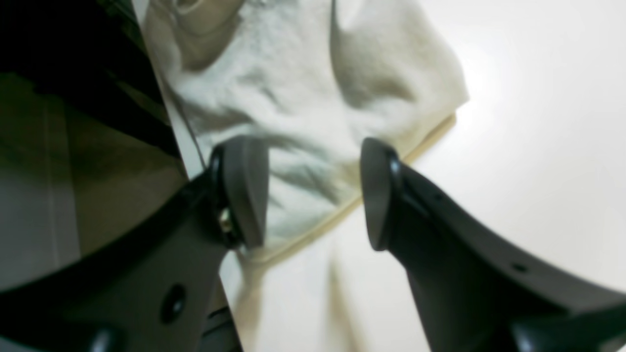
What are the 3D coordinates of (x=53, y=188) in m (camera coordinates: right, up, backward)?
(-1.277, -0.061, -1.295)

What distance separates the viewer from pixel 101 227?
4.165 feet

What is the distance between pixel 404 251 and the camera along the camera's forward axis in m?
0.084

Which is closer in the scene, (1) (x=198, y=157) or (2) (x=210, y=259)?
(2) (x=210, y=259)

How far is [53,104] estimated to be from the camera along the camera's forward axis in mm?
1490

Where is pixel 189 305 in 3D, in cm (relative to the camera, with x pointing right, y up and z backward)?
(-3.3, -3.4, -7.0)

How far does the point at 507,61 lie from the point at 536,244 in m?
0.111

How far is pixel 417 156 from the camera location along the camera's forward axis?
170mm

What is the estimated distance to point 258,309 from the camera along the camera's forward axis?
174mm

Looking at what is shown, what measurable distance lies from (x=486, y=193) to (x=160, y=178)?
1348mm

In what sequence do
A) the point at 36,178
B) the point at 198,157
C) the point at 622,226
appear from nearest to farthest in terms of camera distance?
1. the point at 622,226
2. the point at 198,157
3. the point at 36,178

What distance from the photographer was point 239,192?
0.086 meters

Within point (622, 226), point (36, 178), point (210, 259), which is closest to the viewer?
point (210, 259)

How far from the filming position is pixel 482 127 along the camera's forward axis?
162 mm

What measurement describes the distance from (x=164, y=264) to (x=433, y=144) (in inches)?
6.24

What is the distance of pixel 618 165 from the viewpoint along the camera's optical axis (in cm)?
14.1

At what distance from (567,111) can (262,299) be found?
21.6 centimetres

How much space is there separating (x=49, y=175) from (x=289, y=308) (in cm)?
172.7

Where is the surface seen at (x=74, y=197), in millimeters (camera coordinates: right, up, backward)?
(-1227, -107, -1357)

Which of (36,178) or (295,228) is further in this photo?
(36,178)

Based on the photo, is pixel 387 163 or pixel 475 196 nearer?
pixel 387 163

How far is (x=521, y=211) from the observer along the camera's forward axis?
14.8 cm

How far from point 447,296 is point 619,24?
21.1 centimetres
